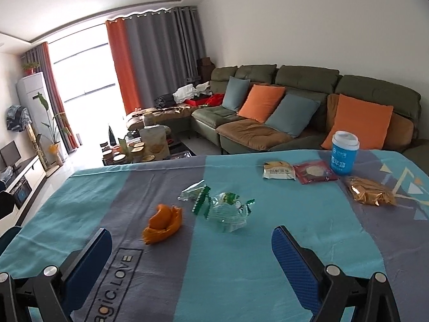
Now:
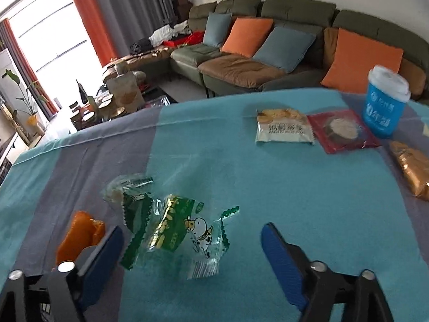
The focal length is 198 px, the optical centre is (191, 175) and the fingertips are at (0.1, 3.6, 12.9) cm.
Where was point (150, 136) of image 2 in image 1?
[201, 172]
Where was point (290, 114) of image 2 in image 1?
[282, 164]
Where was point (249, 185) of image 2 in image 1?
[258, 196]
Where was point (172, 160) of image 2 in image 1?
[217, 184]
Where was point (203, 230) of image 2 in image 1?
[239, 205]
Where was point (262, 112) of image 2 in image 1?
[267, 163]
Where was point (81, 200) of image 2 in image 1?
[156, 201]
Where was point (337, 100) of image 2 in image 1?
[315, 155]
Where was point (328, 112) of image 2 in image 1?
[307, 163]
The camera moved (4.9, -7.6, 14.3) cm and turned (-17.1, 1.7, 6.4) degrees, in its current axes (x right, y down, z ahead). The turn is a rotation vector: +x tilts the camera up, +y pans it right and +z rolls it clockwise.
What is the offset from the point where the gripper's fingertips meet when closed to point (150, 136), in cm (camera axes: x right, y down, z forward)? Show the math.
Match in image 1: (201, 172)
Lens distortion: small
With the camera's turn undone = (201, 172) rotated by (17.1, -1.7, -6.4) degrees = (192, 110)
Shift in x = 192 − 150 = 42 px
Pixels from centre = 192 − 191 = 1 px
Depth = (focal length × move right − pixels from centre × move ahead) ÷ shift = (198 × 4.9 − 1 × 14.3) ÷ 42 = (970.2 − 14.3) ÷ 42 = 955.9 ÷ 42 = 22.8 cm
Right of the camera ≈ -4.9 cm
Down from the camera ≈ -4.6 cm
Offset = (right, down, depth) − fingertips = (-4.9, -4.6, 22.8) − (0.1, 3.6, 12.9) = (-5.0, -8.2, 9.9) cm
If I closed now, would that point be between the fingertips? no
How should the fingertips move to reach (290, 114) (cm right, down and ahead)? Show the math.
Match in image 1: (282, 164)
Lens distortion: too large to triangulate
Depth ≈ 19.3 cm
Right of the camera ≈ 11.1 cm
Down from the camera ≈ -6.8 cm
Offset = (right, down, depth) − fingertips = (11.1, -6.8, 19.3) − (0.1, 3.6, 12.9) = (11.0, -10.4, 6.4) cm
If I closed now, would that point be between the fingertips? no
